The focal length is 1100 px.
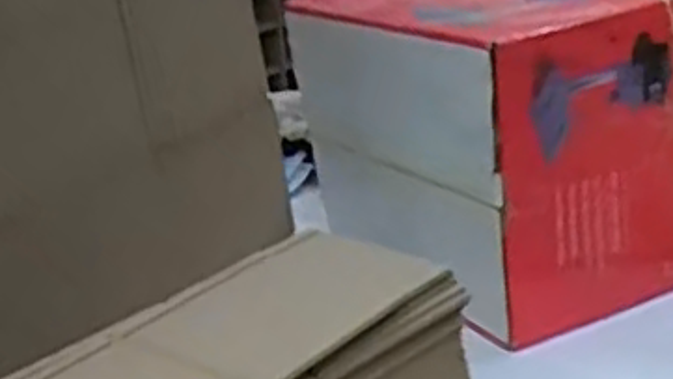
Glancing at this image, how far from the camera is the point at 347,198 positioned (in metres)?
1.080

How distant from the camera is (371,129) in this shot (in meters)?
0.977

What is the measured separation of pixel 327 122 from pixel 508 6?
21.7cm

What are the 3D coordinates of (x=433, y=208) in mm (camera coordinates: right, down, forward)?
(89, 17, 1003)

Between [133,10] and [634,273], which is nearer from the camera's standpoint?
[133,10]

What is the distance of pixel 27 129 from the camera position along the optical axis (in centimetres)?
67.3

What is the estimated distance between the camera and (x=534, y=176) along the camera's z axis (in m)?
0.827

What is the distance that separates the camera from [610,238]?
2.901 feet

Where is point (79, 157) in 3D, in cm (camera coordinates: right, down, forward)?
(-17.1, -2.1, 73.7)

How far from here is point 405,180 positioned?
1.006 m

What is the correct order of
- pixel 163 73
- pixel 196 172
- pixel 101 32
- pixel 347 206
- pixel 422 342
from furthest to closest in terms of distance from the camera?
1. pixel 347 206
2. pixel 196 172
3. pixel 163 73
4. pixel 101 32
5. pixel 422 342

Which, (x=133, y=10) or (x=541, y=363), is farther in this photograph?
(x=541, y=363)

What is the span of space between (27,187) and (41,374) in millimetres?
202

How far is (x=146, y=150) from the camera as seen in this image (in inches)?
30.87

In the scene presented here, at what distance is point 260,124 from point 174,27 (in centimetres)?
16.1

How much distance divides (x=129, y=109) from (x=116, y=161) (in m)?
0.042

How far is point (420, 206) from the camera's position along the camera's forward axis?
1.010 metres

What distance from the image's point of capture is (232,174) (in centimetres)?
90.1

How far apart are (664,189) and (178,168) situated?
39.5 cm

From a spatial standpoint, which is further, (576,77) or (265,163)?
(265,163)

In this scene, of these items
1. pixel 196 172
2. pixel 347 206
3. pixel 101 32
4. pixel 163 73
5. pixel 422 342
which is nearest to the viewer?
pixel 422 342

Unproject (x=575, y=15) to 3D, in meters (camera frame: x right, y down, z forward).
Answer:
(0.182, -0.132, 0.835)

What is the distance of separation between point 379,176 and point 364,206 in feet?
0.178
